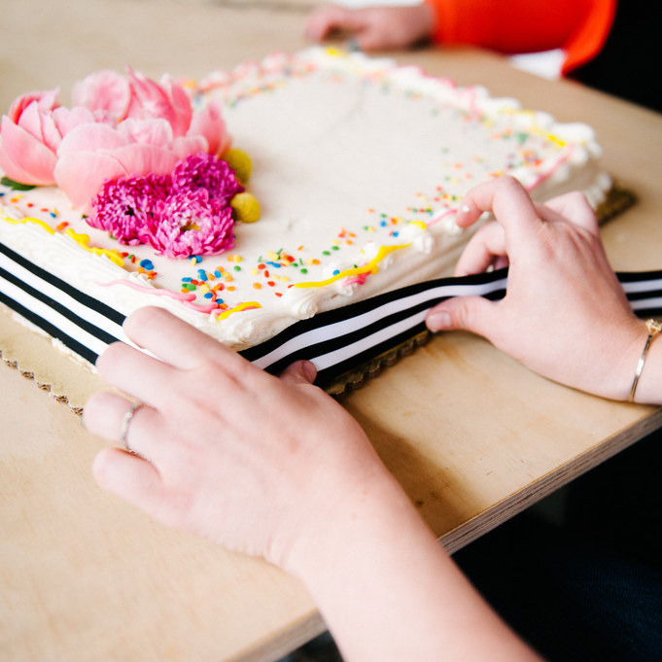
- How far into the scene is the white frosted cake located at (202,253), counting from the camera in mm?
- I'd estimate 547 mm.
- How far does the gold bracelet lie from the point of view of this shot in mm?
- Estimated at 544 mm.
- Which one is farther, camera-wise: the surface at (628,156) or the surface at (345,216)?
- It's the surface at (628,156).
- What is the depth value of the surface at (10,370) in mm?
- It's roughly 523 mm from the lens.
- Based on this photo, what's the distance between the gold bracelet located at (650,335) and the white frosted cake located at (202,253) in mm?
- About 256 mm apart.
